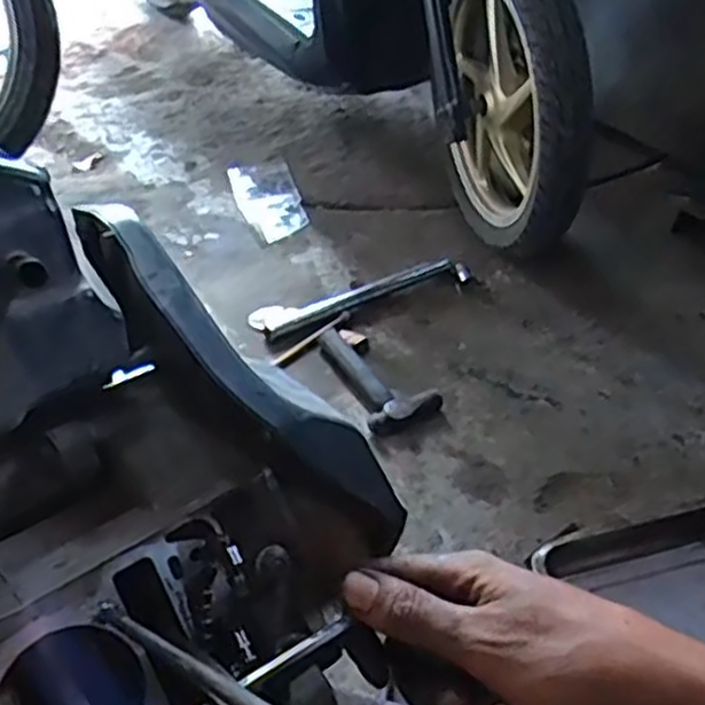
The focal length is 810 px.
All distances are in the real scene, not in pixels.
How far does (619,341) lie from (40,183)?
3.316 feet

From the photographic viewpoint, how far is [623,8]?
59.62 inches

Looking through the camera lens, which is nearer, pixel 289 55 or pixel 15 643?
pixel 15 643

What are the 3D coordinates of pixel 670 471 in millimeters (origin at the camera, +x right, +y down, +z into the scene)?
(406, 152, 1022)

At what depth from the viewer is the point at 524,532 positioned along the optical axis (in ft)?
3.176

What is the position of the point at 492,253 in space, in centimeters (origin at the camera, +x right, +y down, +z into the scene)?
(23.1, -16.2, 134.2)

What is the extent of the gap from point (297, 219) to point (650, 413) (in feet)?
2.198

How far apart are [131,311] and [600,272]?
105.7cm

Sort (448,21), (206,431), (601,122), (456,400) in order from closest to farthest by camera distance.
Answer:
(206,431) → (456,400) → (448,21) → (601,122)

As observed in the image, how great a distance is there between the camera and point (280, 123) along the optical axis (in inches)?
66.37

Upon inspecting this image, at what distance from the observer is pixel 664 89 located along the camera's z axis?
1540 mm

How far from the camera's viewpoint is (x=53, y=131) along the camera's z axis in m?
1.630

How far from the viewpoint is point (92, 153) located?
1.595m

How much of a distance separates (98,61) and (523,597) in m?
1.859

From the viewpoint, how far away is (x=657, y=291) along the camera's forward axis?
1.272 meters

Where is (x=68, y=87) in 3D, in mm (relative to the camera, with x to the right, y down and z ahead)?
(-616, -573, 1802)

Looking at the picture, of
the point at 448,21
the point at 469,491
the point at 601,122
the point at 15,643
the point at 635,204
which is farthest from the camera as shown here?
the point at 601,122

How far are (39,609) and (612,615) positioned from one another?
22.4 cm

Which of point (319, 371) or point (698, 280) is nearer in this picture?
point (319, 371)

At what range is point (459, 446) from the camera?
1.060 metres

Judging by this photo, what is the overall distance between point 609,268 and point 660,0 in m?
0.518

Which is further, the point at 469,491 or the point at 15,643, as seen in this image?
the point at 469,491

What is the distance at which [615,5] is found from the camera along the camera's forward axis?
1.525 m
